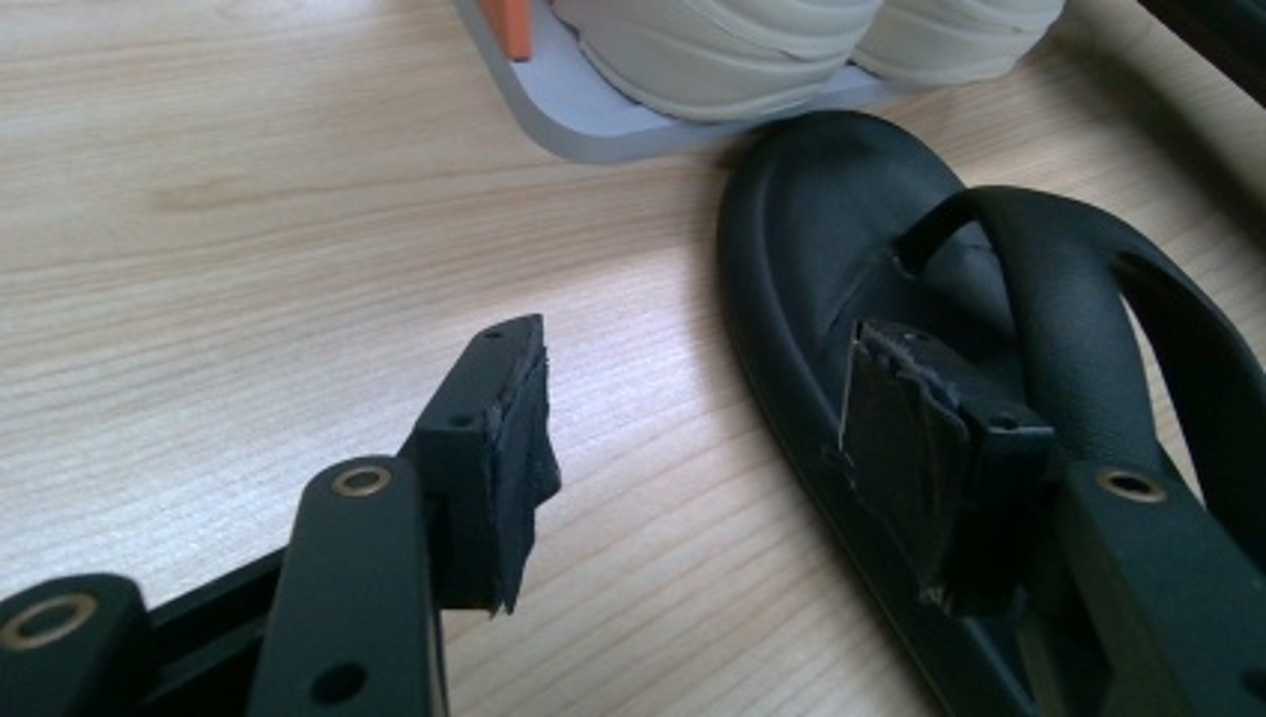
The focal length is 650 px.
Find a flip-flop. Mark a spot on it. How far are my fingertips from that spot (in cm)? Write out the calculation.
Where the fingertips would meet: pixel (691, 370), depth ≈ 11.2 cm
Flip-flop: pixel (968, 321), depth ≈ 20.0 cm
Forward = object depth - fingertip depth = 20.0 - 11.2 = 8.8 cm
Right of the fingertips ≈ 9.4 cm
Down from the fingertips ≈ -1.4 cm
Straight-line distance = √(forward² + right² + down²) = √(8.8² + 9.4² + (-1.4)²) = 13.0 cm
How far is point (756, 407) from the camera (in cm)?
18.1
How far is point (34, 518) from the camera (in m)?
0.119
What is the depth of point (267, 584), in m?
0.066
